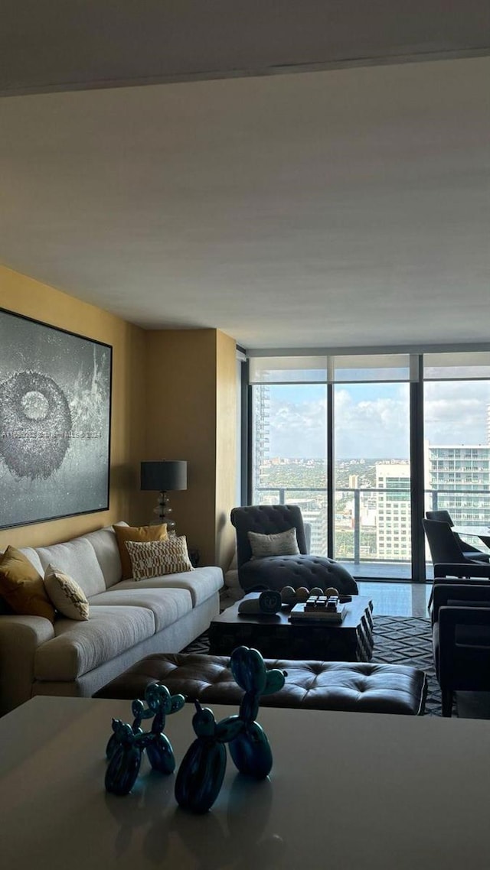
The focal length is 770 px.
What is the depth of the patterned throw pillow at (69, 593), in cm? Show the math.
Edge pixels: (50, 565), (78, 621)
Actual size ≈ 34.3 cm
Size in pixels = sqrt((78 - 50)^2 + (621 - 565)^2) = 63 px
Distance = focal length * actual size / size in pixels = 770 * 34.3 / 63 = 419.2 cm
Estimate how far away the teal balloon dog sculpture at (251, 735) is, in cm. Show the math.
Edge pixels: (257, 650), (254, 781)
Actual size ≈ 21.9 cm
Size in pixels = sqrt((257 - 254)^2 + (781 - 650)^2) = 131 px
Distance = focal length * actual size / size in pixels = 770 * 21.9 / 131 = 128.7 cm
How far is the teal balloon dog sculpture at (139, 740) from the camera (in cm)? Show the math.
Edge pixels: (149, 685), (133, 788)
Actual size ≈ 16.7 cm
Size in pixels = sqrt((149 - 133)^2 + (788 - 685)^2) = 104 px
Distance = focal length * actual size / size in pixels = 770 * 16.7 / 104 = 123.6 cm
